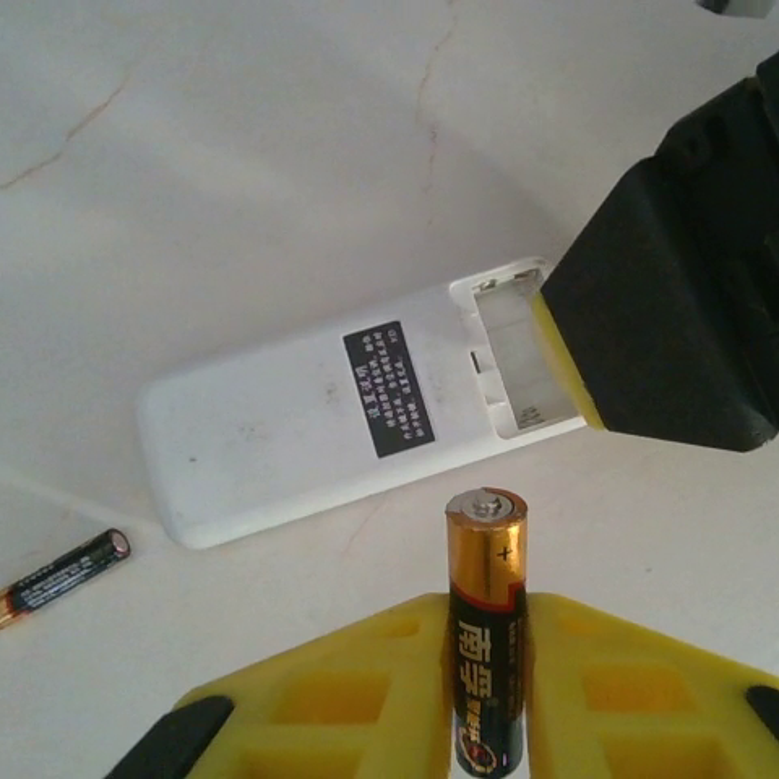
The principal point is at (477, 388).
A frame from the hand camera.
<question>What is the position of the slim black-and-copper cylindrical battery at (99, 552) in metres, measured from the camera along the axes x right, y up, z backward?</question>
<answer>-0.109, -0.047, -0.183</answer>
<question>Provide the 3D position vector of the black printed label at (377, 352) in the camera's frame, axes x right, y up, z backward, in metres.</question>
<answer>-0.029, 0.010, -0.185</answer>
